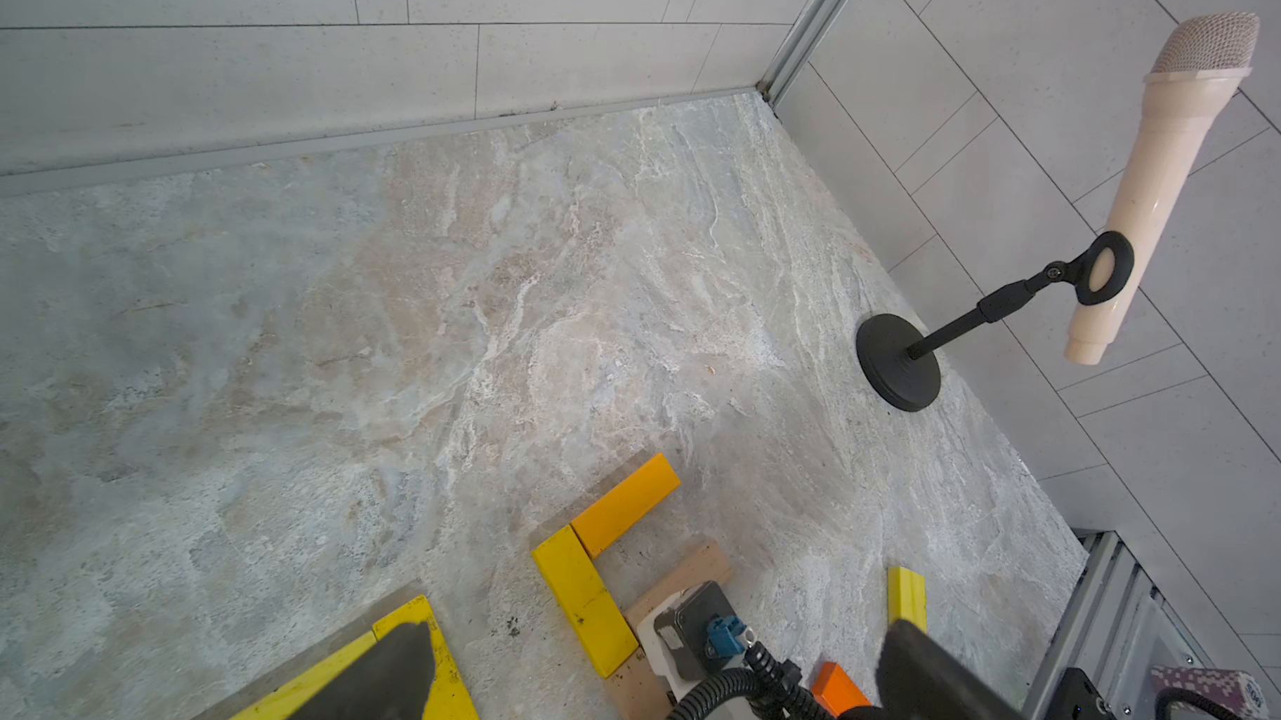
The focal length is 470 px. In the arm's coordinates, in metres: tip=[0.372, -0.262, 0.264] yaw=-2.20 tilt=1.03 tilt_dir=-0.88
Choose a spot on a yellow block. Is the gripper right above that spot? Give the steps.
Yellow block: at (606, 636)
Going straight down, the gripper lands at: (503, 645)
Error right in the picture ≈ 0.064 m
Error up in the picture ≈ 0.004 m
Picture right, in the arm's axes = (cos(yaw), sin(yaw)) = (cos(-2.20), sin(-2.20)) = (-0.589, -0.808)
Picture up, in the arm's axes = (-sin(yaw), cos(yaw)) = (0.808, -0.589)
Move = error right × picture right + error up × picture up = 0.064 × (-0.589, -0.808) + 0.004 × (0.808, -0.589) = (-0.034, -0.054) m
Target = tip + move = (0.372, -0.262) + (-0.034, -0.054) = (0.338, -0.316) m
Distance to move = √((-0.034)² + (-0.054)²) = 0.064 m
Lined up (within 0.02 m)? 0.064 ≥ 0.02, so no
